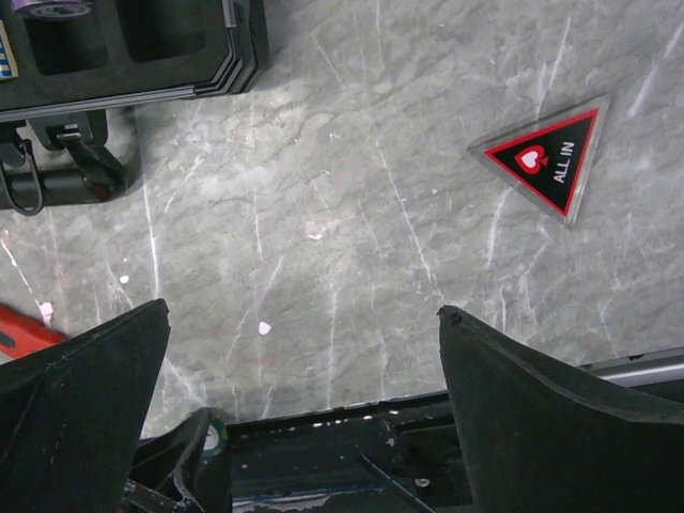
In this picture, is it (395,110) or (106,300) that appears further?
(106,300)

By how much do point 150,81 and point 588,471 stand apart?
0.225 metres

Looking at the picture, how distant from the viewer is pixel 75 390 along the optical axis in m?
0.092

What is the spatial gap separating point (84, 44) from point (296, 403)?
26.0 centimetres

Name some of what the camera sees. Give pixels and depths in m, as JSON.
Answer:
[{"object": "red triangle", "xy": [545, 155], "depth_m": 0.243}]

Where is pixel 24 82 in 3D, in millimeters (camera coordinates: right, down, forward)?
(-162, -88, 224)

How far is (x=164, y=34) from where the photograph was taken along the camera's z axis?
227 millimetres

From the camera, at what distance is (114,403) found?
110 millimetres

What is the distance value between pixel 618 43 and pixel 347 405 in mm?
264

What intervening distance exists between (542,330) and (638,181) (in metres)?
0.098

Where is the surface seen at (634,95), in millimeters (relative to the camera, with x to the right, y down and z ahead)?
(144, -79, 234)

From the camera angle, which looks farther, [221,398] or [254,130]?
[221,398]

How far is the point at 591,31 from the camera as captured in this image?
227 mm

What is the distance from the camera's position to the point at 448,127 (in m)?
0.253

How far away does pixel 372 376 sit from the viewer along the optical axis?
0.316m

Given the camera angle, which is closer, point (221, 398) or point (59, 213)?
point (59, 213)

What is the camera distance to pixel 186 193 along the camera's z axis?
0.290m

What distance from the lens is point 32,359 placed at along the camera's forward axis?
94 millimetres
